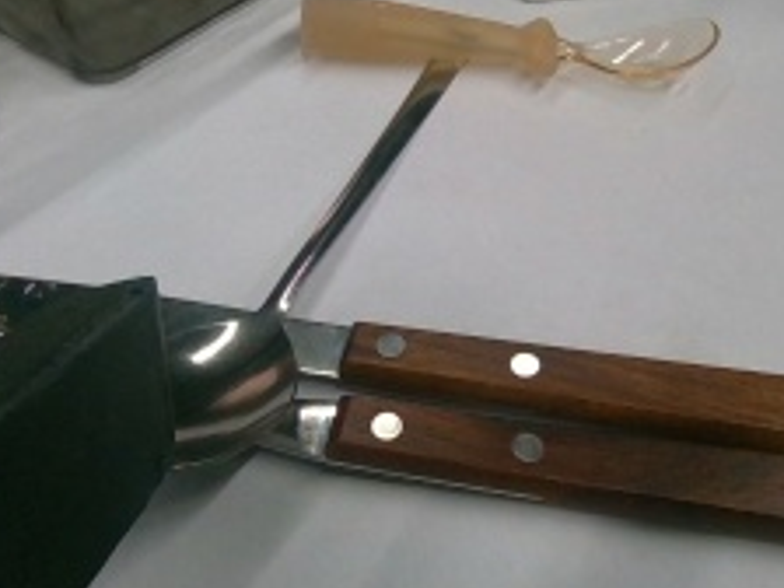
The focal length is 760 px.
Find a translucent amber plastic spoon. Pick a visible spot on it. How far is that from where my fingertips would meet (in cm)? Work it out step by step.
Where the fingertips would meet: pixel (533, 303), depth ≈ 11.4 cm
Translucent amber plastic spoon: pixel (498, 36), depth ≈ 23.7 cm
Ahead = object depth - fingertip depth = 23.7 - 11.4 = 12.3 cm
Right of the fingertips ≈ 0.0 cm
Down from the fingertips ≈ -7.5 cm
Total distance = sqrt(ahead^2 + right^2 + down^2) = sqrt(12.3^2 + 0.0^2 + (-7.5)^2) = 14.4 cm
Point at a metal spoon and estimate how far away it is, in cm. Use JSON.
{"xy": [225, 376], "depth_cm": 13.2}
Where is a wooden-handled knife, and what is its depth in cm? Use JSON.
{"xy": [586, 376], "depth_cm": 15.2}
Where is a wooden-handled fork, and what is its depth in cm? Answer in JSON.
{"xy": [603, 467], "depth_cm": 14.0}
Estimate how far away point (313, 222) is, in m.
0.19
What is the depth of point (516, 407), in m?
0.15
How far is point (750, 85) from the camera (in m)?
0.25
